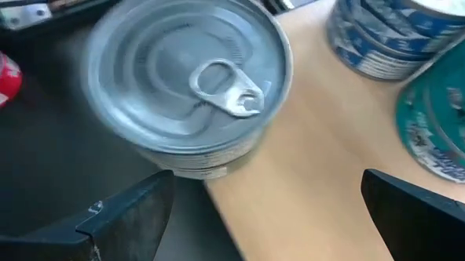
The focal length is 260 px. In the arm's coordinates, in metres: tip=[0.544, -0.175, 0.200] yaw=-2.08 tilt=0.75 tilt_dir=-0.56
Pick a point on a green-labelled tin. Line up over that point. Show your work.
Green-labelled tin: pixel (433, 151)
Spot straight below the gripper: (264, 201)
Offset right in the picture ≈ 0.102 m
Offset up in the picture ≈ 0.027 m
Picture right, in the arm's axes = (cos(yaw), sin(yaw)) = (cos(-2.08), sin(-2.08)) = (-0.487, -0.873)
Picture up, in the arm's axes = (-sin(yaw), cos(yaw)) = (0.873, -0.487)
Move = offset right × picture right + offset up × picture up = 0.102 × (-0.487, -0.873) + 0.027 × (0.873, -0.487) = (-0.026, -0.102) m
New position = tip + move = (0.544, -0.175) + (-0.026, -0.102) = (0.518, -0.277) m
Length of the move = √((-0.026)² + (-0.102)²) = 0.105 m
Lined up before the move (within 0.02 m)? 0.105 ≥ 0.02, so no
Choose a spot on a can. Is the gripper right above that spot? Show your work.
Can: pixel (187, 96)
Spot straight below the gripper: (264, 201)
Offset right in the picture ≈ -0.038 m
Offset up in the picture ≈ 0.034 m
Picture right, in the arm's axes = (cos(yaw), sin(yaw)) = (cos(-2.08), sin(-2.08)) = (-0.487, -0.873)
Picture up, in the arm's axes = (-sin(yaw), cos(yaw)) = (0.873, -0.487)
Move = offset right × picture right + offset up × picture up = -0.038 × (-0.487, -0.873) + 0.034 × (0.873, -0.487) = (0.048, 0.017) m
New position = tip + move = (0.544, -0.175) + (0.048, 0.017) = (0.592, -0.158) m
Length of the move = √(0.048² + 0.017²) = 0.051 m
Lined up (within 0.02 m)? 0.051 ≥ 0.02, so no
